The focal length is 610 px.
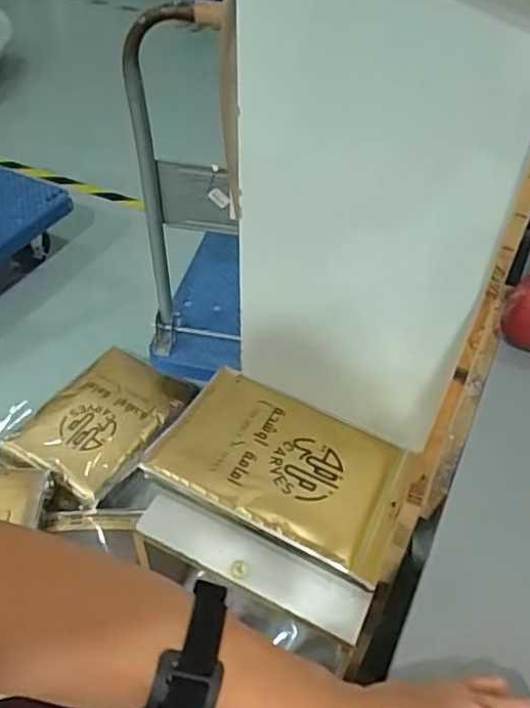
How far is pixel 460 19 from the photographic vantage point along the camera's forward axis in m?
0.707

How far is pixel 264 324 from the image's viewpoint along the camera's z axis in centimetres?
104.9

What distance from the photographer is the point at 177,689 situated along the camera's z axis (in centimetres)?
32.4

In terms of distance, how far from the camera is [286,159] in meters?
0.960

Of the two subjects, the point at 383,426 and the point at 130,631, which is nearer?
the point at 130,631

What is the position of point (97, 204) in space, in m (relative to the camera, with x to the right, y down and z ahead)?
(-0.517, -0.464, 1.915)

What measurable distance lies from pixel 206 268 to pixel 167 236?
6.11 inches

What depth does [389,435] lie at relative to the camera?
38.74 inches

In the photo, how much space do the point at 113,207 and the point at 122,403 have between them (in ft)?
2.847

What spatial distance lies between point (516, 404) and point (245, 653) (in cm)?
40.2

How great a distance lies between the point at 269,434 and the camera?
0.948 meters

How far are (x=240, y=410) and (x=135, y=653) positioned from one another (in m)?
0.655

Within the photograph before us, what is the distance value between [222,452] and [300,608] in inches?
9.56

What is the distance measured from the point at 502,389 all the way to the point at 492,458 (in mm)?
79

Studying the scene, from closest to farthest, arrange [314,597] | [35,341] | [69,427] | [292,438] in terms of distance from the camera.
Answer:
[314,597] → [292,438] → [69,427] → [35,341]

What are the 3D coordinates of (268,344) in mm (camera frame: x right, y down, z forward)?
(7, -16, 1044)

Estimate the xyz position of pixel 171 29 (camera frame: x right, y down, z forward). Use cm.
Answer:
(-14.0, -48.7, 91.7)

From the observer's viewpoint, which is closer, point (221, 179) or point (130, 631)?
point (130, 631)

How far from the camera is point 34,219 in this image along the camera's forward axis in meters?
1.612

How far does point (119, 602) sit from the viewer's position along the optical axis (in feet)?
1.133

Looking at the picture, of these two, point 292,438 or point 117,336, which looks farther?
point 117,336

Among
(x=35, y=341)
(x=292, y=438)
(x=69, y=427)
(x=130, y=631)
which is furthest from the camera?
(x=35, y=341)

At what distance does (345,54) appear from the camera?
797 mm
